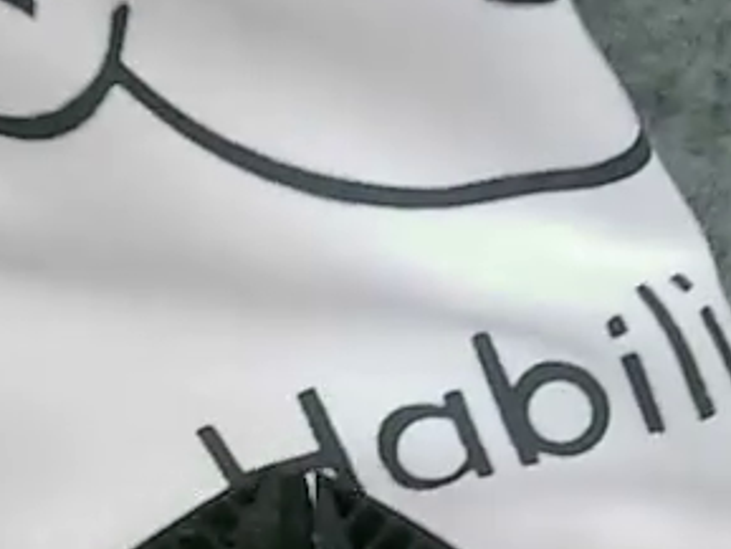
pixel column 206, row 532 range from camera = 4.6 inches.
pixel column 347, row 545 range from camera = 4.6 inches.
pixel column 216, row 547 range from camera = 4.5 inches.
